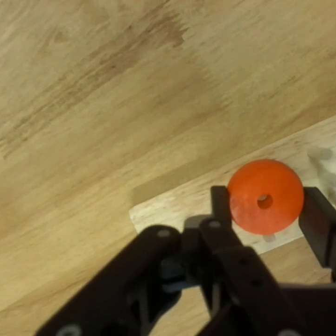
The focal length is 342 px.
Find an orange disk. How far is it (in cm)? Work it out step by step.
Location: (265, 179)
Endpoints: (261, 160), (271, 234)
Apparent size = √((271 − 261)² + (234 − 160)²) = 75 px
True size ≈ 3.6 cm
Depth = focal length × true size / apparent size = 342 × 3.6 / 75 = 16.4 cm
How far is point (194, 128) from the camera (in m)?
0.20
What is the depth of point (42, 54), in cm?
20.2
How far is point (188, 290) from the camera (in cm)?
20.8
